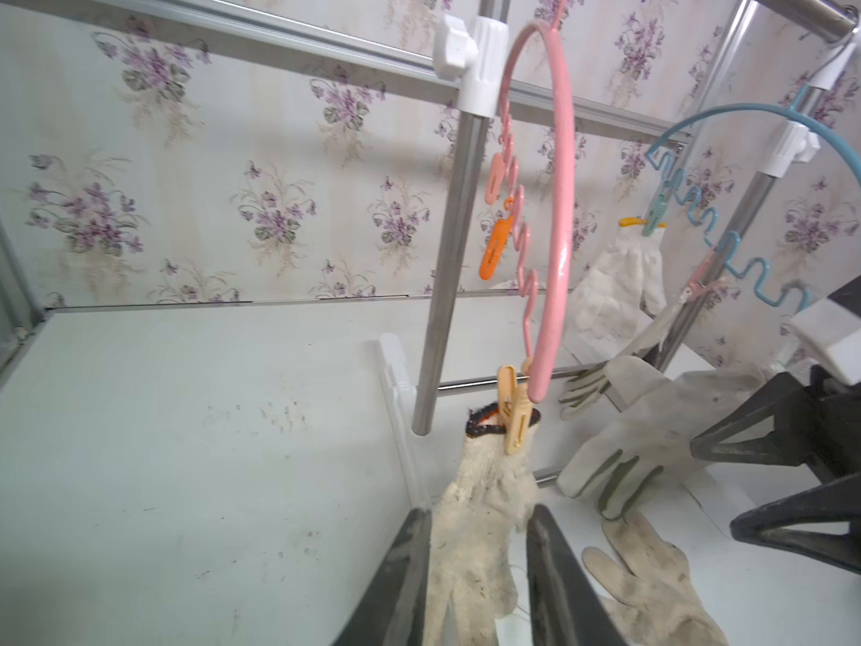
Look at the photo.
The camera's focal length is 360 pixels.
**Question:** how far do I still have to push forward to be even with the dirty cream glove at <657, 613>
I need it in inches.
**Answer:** 5.1

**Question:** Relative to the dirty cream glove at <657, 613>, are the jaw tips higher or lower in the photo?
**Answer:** higher

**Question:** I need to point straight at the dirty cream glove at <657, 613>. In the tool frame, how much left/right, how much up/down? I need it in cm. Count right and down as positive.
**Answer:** (+17.1, +30.8)

